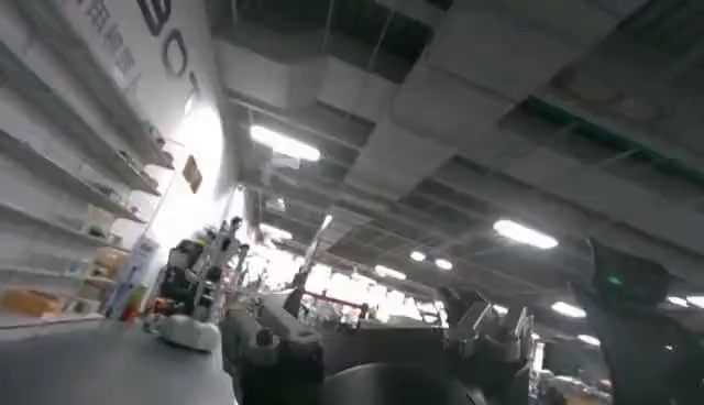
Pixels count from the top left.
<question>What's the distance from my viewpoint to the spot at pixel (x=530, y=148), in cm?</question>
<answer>493.9 cm</answer>
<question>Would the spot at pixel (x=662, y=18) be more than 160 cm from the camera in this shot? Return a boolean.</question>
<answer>true</answer>
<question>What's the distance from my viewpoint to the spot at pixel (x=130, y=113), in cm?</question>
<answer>280.1 cm</answer>
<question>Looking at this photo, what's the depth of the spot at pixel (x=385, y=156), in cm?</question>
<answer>578.9 cm</answer>
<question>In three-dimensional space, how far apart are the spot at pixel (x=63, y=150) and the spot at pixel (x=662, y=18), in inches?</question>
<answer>190.5 in</answer>
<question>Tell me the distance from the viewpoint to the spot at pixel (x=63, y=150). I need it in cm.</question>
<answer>261.5 cm</answer>
